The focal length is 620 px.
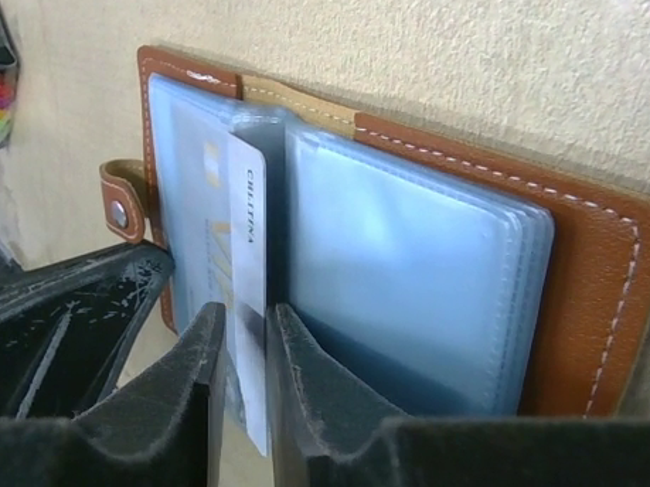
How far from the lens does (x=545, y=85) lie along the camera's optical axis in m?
0.095

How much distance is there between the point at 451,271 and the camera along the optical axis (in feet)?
0.337

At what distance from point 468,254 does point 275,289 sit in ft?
0.203

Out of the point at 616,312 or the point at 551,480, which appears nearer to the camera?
the point at 551,480

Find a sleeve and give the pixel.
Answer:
[201,210]

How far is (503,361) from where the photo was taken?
0.329 feet

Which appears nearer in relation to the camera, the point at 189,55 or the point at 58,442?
the point at 58,442

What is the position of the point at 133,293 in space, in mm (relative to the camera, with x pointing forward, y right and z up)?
(193, -62, -16)

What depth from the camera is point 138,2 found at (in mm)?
188

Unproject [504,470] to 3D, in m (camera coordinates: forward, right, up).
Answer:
(0.033, 0.009, -0.012)

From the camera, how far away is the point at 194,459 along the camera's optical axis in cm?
7.3

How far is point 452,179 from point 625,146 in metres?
0.025

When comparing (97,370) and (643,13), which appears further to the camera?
(97,370)

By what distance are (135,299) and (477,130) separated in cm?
12.9

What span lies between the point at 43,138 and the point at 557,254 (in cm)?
28.9

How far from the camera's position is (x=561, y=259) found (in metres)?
0.094

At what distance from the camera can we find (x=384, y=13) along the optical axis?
115mm

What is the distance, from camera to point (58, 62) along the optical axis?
262 millimetres
